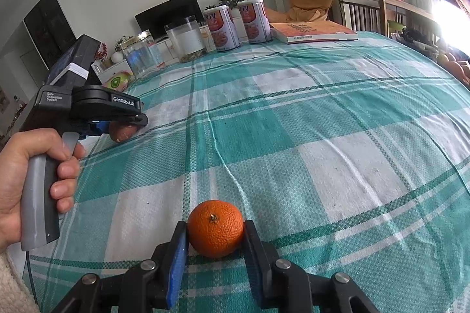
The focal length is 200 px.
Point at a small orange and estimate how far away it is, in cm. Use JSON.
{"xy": [215, 224], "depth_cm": 10.3}
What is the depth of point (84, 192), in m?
0.216
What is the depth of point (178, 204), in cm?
15.7
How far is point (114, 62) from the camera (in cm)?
237.1
